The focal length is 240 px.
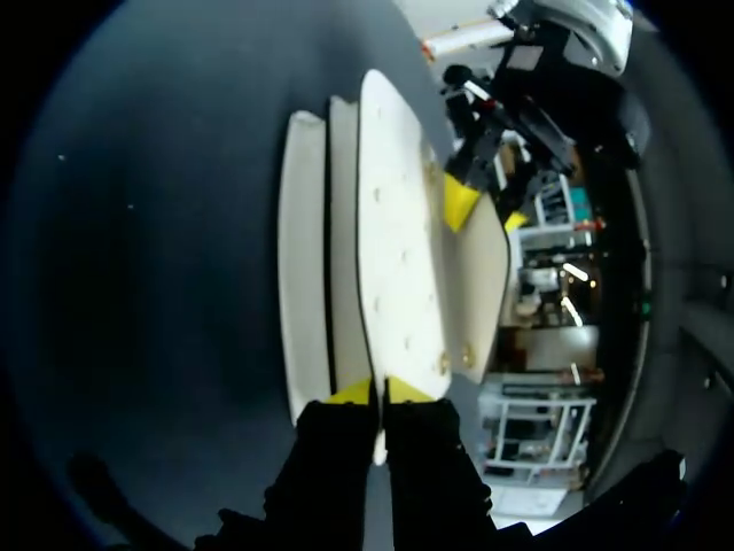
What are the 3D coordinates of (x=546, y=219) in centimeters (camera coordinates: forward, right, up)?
(203.8, 176.1, 68.0)

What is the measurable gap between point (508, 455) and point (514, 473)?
22.05 inches

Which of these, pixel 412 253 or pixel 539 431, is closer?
pixel 412 253

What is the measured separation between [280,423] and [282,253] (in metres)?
0.09

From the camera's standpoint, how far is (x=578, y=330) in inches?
105.90

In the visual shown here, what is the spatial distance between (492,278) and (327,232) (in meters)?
0.11

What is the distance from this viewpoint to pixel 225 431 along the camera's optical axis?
0.08m

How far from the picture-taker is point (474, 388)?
0.43m

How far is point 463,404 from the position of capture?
376mm

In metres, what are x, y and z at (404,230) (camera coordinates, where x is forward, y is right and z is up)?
(0.125, 0.014, 0.029)

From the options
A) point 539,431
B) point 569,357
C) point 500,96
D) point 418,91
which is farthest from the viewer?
point 569,357

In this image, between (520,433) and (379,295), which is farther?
(520,433)

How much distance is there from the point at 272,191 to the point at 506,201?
17.7 cm

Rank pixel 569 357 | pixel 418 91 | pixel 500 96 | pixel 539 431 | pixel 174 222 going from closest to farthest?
pixel 174 222
pixel 500 96
pixel 418 91
pixel 539 431
pixel 569 357

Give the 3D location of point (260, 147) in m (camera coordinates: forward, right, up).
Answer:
(0.109, -0.065, 0.076)

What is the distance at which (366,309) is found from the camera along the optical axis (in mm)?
94

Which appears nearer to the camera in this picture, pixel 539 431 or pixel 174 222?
pixel 174 222

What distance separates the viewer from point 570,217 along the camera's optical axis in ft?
6.04

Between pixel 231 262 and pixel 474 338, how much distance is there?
16.4cm

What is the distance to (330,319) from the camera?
13.6cm

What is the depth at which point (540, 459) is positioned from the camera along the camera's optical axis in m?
2.21

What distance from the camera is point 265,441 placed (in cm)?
9.9

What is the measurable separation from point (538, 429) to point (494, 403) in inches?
30.65
